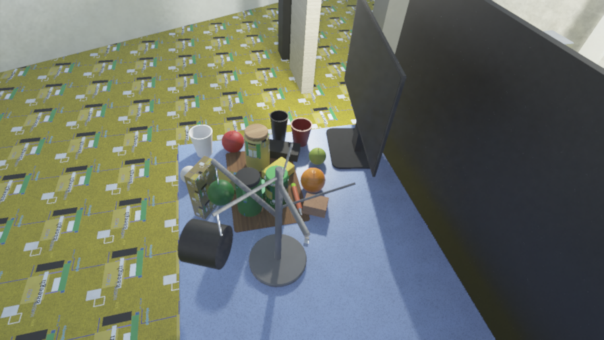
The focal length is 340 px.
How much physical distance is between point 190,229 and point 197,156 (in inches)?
22.07

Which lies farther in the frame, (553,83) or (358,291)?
(358,291)

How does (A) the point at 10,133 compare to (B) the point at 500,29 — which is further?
(A) the point at 10,133

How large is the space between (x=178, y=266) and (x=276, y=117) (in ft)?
2.910

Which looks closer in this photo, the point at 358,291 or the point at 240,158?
the point at 358,291

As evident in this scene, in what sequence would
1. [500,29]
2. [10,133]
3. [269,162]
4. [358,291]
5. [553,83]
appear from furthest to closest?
1. [10,133]
2. [269,162]
3. [358,291]
4. [500,29]
5. [553,83]

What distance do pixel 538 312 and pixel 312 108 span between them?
1983 mm

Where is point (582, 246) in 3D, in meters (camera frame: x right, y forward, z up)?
(0.530, 0.643, -0.145)

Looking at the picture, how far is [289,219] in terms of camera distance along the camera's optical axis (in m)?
1.029

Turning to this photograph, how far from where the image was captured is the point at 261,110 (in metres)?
2.481

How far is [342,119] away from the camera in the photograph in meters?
2.464

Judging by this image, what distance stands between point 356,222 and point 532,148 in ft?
1.633

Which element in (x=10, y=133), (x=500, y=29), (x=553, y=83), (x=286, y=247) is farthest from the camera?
(x=10, y=133)

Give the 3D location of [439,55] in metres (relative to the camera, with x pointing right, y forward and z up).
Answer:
(0.390, 0.966, 0.325)

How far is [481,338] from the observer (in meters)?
0.822

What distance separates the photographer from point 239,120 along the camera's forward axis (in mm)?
2384

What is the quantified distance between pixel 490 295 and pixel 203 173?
0.830 meters

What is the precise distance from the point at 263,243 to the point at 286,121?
1.473 ft

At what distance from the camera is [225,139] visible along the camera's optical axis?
1170mm

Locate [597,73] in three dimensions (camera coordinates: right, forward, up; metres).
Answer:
(0.500, 0.575, 0.164)

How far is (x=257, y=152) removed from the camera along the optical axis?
108.6cm

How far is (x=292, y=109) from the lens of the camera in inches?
98.75

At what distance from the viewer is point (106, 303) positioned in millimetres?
1460
